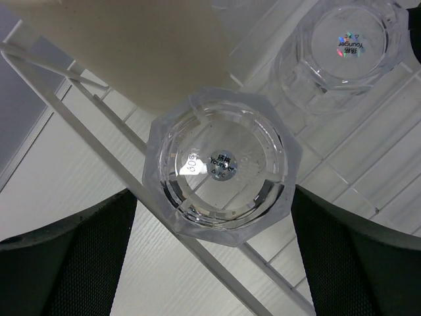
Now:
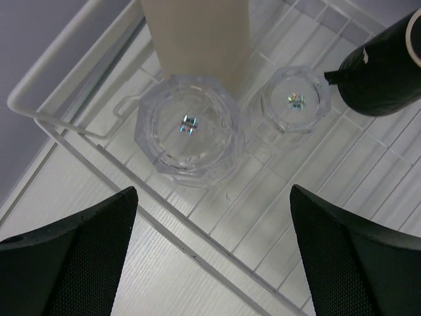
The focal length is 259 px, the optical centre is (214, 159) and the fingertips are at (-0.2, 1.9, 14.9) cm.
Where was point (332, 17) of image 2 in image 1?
out of view
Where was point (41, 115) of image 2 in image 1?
[10, 48]
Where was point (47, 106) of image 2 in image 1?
[18, 35]
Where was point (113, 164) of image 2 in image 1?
[109, 121]
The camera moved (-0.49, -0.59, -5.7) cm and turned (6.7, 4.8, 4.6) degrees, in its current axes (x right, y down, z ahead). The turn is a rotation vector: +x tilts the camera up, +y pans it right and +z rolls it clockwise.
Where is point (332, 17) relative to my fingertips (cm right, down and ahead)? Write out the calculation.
In image 1: out of view, so can't triangulate
Depth by eye ~ 28.1 cm
Right of the camera ~ 13.0 cm
Down from the camera ~ -15.6 cm
From the fingertips = (right, down, depth) - fingertips = (13.0, -15.6, 28.1) - (-0.2, 1.9, 14.9) = (13.2, -17.5, 13.2) cm
Between the fingers? no
